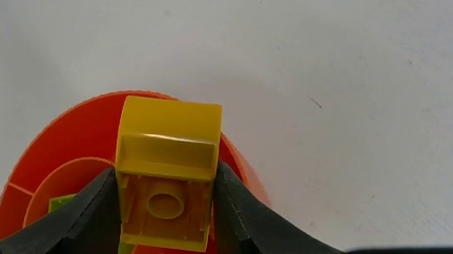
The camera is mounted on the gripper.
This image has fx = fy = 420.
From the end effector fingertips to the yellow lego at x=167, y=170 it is 2.5 centimetres.
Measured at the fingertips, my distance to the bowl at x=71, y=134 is 11.3 centimetres.
